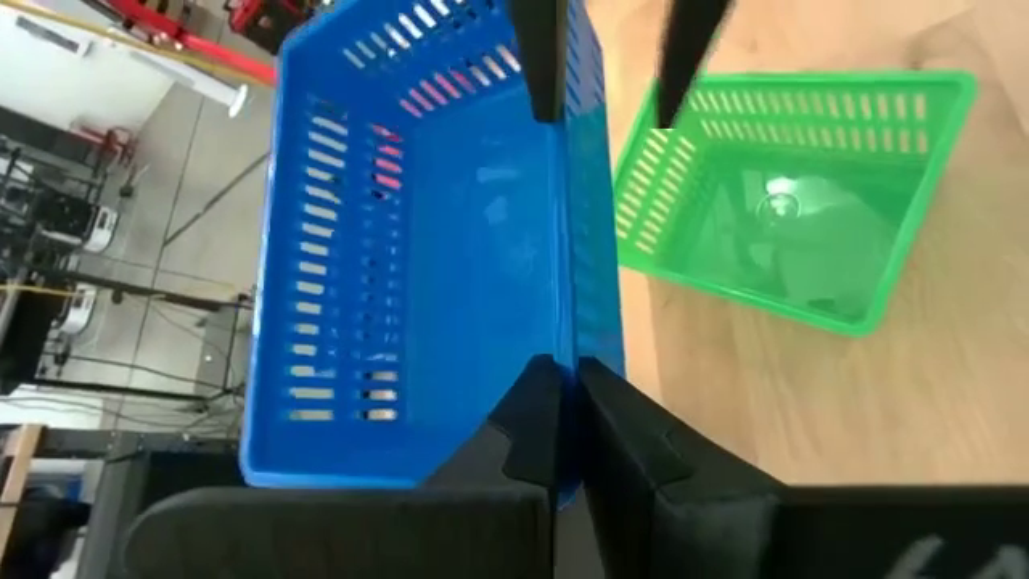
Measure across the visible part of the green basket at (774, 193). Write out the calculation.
Physical size ≈ 15.1 cm
Edges: (636, 120), (925, 210)
Size in the image = √((925 − 636)² + (210 − 120)²) = 303 px
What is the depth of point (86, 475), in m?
2.344
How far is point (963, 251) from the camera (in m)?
0.228
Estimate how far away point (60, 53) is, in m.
3.770
